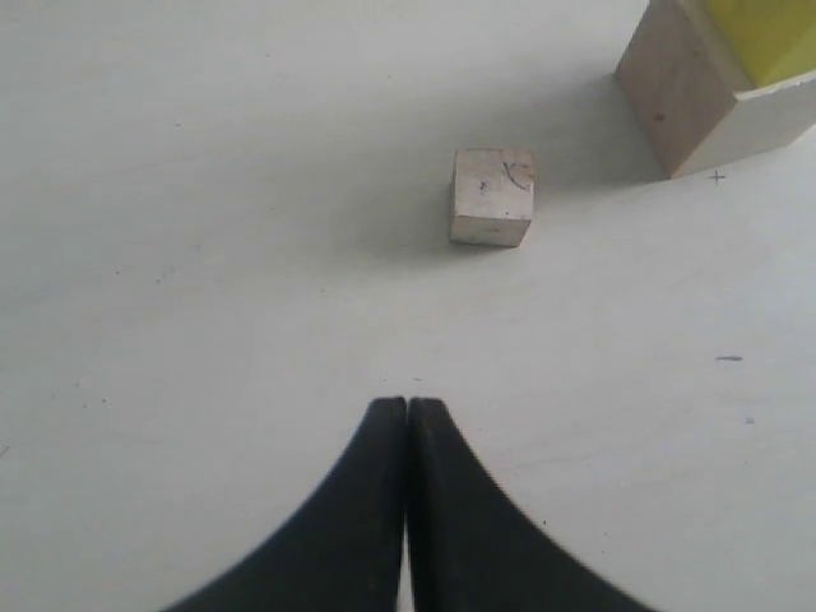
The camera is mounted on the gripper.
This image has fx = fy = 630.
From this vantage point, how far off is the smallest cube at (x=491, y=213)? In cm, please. In camera coordinates, the smallest cube at (x=491, y=213) has a depth of 31.7 cm.
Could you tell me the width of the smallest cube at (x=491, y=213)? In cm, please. The smallest cube at (x=491, y=213) measures 4.1 cm across.
